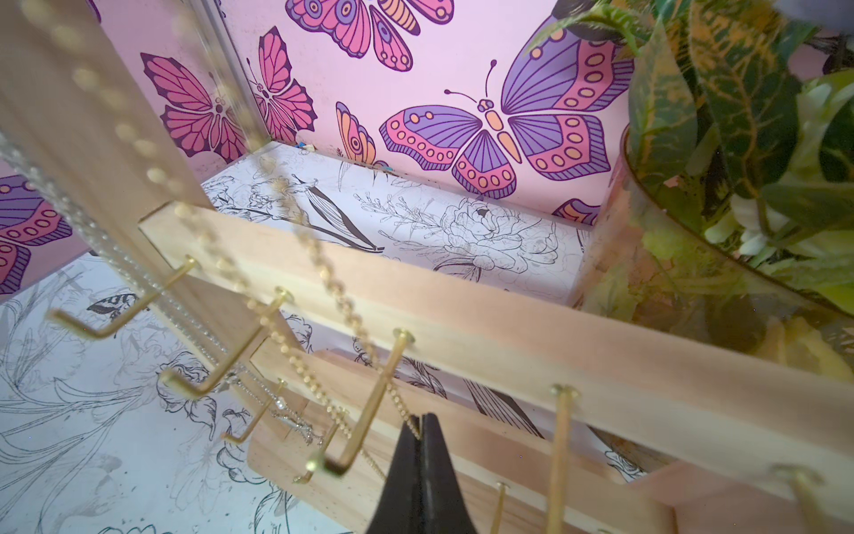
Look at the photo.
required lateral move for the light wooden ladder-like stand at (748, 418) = Right.
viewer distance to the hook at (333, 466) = 5.8 cm.
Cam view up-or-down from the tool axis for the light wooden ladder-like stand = Up.
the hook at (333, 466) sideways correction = Left 1.7 cm.
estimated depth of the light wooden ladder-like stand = 5.2 cm.
